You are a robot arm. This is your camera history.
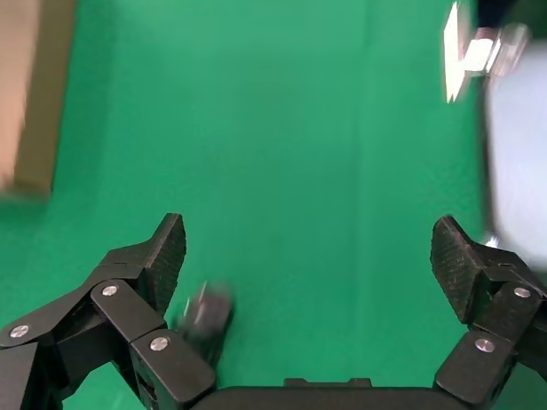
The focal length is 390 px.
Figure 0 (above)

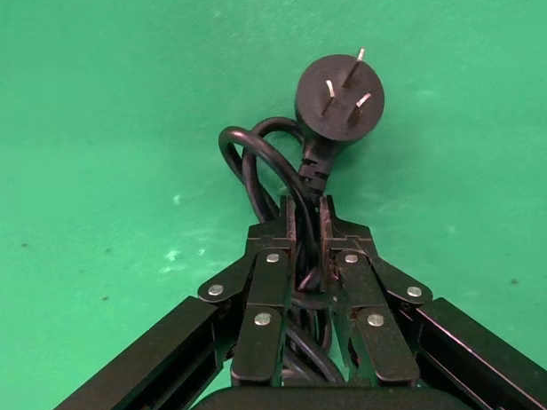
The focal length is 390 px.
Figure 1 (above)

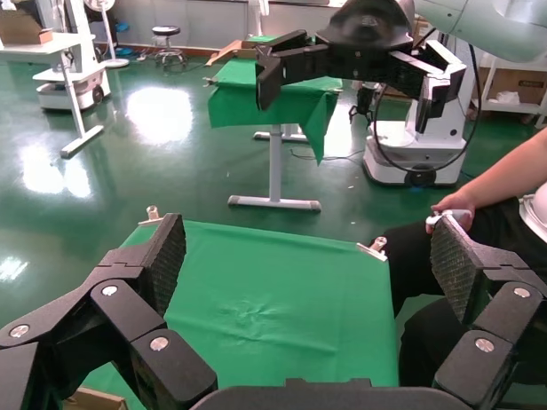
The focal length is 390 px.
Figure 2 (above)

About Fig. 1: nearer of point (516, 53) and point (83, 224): Point (516, 53)
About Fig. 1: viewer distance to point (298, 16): 18 cm
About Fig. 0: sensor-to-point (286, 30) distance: 36 cm
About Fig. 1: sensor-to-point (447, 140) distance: 18 cm
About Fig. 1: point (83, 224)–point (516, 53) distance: 23 cm
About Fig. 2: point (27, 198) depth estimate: 254 cm
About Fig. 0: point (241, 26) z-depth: 37 cm
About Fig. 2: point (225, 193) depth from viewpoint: 263 cm
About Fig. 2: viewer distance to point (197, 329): 70 cm
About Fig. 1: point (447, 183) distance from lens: 19 cm
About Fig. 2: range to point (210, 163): 299 cm
